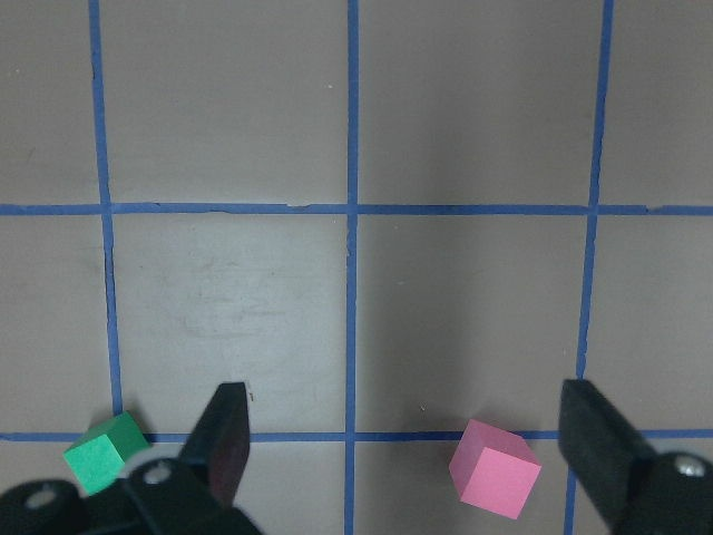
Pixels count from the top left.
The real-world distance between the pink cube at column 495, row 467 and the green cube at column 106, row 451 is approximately 14.4 inches.
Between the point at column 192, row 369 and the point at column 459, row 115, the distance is 14.4 inches.
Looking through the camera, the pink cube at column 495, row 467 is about 19.2 inches away.
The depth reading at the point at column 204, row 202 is 19.8 inches.
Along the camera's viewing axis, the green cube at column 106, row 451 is 19.2 inches out.
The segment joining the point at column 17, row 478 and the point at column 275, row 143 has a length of 17.3 inches.
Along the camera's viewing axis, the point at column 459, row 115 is 19.6 inches out.
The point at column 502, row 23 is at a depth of 19.1 inches.
